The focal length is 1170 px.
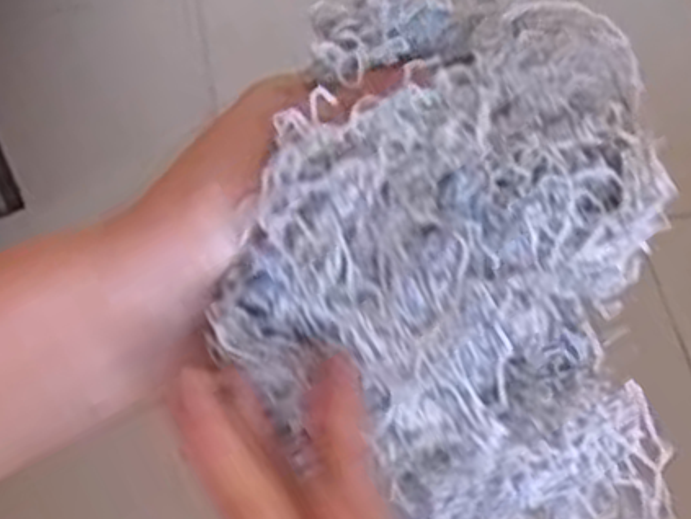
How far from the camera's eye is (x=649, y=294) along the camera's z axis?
1.70m

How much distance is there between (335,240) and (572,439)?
0.10 metres

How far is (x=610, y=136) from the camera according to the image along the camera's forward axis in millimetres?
357

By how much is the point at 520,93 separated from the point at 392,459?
120mm

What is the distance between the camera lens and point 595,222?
350 mm

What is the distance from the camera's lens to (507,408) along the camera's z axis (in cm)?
33.8

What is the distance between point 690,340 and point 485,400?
1430mm

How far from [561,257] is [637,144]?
0.139 feet

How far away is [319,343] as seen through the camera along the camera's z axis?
322 mm

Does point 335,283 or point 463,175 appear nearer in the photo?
point 335,283

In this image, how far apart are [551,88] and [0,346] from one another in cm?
18.3

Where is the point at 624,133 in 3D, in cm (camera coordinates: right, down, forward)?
(8.6, -3.9, 35.7)

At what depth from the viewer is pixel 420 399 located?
33.0 cm

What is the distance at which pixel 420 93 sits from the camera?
34.5 centimetres

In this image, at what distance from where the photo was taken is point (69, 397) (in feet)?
1.14

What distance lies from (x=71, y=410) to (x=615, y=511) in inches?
6.99

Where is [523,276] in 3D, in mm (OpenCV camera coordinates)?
(54, 5, 351)

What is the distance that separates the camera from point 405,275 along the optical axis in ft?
1.09

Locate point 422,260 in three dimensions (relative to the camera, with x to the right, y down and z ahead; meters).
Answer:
(0.022, 0.000, 0.333)
